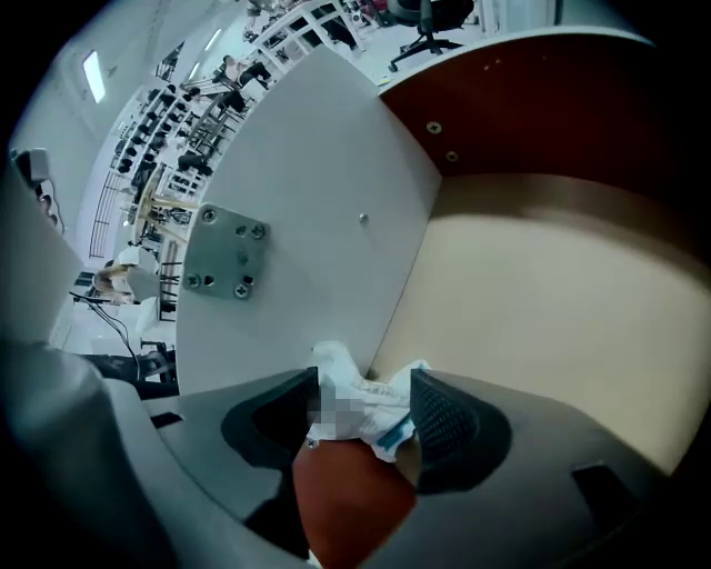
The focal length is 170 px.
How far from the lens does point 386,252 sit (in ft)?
0.446

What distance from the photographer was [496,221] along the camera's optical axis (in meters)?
0.114

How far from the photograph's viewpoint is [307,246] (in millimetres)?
99

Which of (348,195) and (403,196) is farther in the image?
(403,196)

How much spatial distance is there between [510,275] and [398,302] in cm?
10.0

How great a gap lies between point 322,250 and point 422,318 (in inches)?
4.18

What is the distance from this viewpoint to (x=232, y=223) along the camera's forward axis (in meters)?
0.070

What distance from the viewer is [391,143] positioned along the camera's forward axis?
0.114 meters

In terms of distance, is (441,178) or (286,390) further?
(441,178)

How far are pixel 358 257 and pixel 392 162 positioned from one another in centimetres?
8.7

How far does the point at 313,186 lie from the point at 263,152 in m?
0.035

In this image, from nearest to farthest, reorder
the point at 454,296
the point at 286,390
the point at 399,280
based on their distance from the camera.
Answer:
the point at 286,390
the point at 454,296
the point at 399,280

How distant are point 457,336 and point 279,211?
15.5cm

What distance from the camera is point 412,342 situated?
0.148 metres

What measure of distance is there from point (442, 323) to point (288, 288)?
12.4 centimetres

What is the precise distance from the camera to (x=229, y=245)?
72 millimetres

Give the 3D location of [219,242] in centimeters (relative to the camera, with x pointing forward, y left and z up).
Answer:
(6.8, 6.9, 2.2)

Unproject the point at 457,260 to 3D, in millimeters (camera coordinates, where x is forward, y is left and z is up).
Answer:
(135, -88, 24)

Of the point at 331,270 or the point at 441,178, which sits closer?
the point at 331,270

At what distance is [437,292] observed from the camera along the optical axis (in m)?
0.143

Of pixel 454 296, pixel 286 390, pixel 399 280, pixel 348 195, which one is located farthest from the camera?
pixel 399 280

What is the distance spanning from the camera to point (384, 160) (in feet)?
0.379

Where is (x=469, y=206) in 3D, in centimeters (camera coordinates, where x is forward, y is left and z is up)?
(13.3, -10.6, 7.7)
